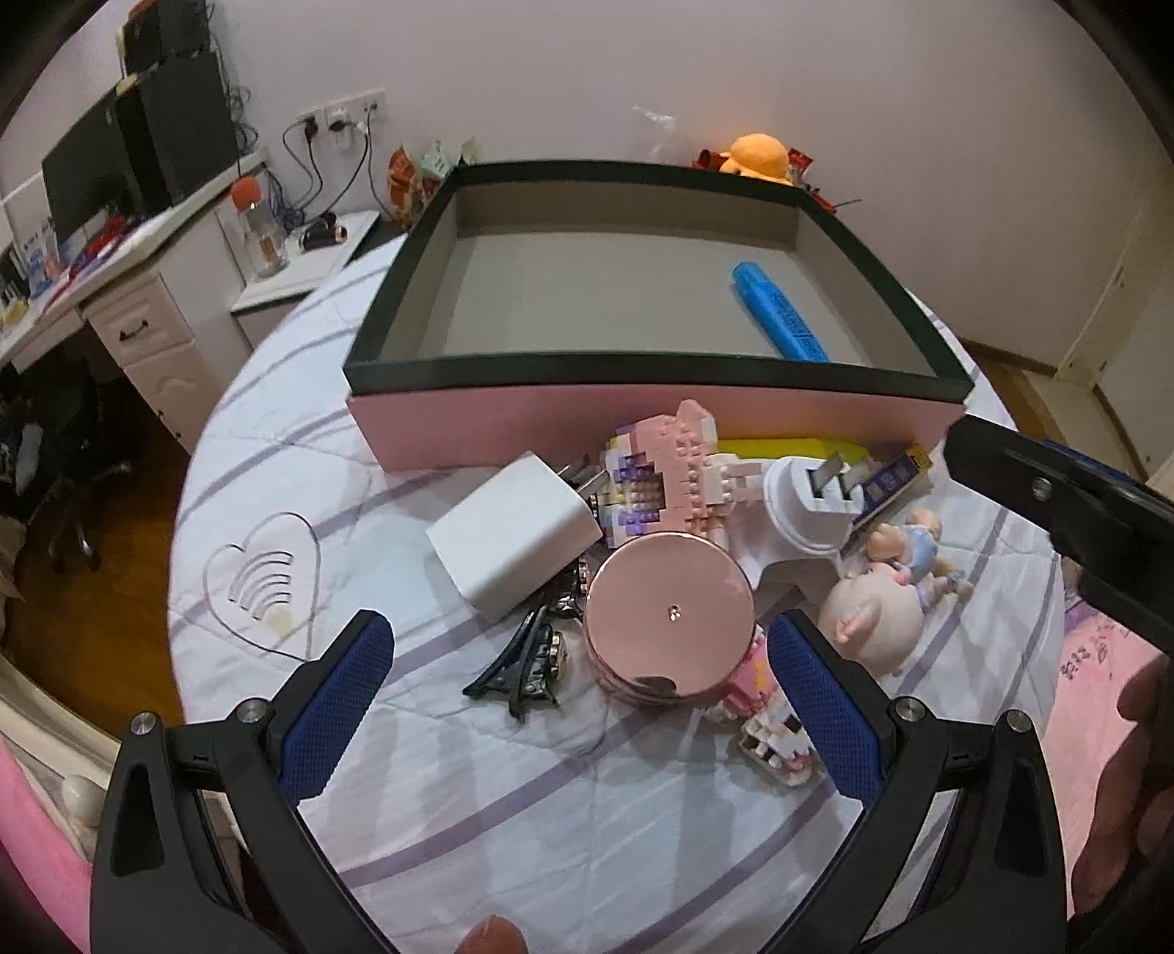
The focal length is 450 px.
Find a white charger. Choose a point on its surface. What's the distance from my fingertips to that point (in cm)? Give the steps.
Where the fingertips would meet: at (575, 601), depth ≈ 13.1 cm
White charger: at (523, 525), depth ≈ 14.5 cm
Ahead = object depth - fingertip depth = 14.5 - 13.1 = 1.4 cm
Right of the fingertips ≈ -1.7 cm
Down from the fingertips ≈ -2.1 cm
Straight-line distance = sqrt(ahead^2 + right^2 + down^2) = sqrt(1.4^2 + (-1.7)^2 + (-2.1)^2) = 3.0 cm
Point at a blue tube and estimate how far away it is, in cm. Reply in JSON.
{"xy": [764, 299], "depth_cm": 24.1}
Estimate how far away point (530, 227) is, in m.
0.309
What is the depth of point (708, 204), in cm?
29.8
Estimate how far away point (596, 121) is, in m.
0.845
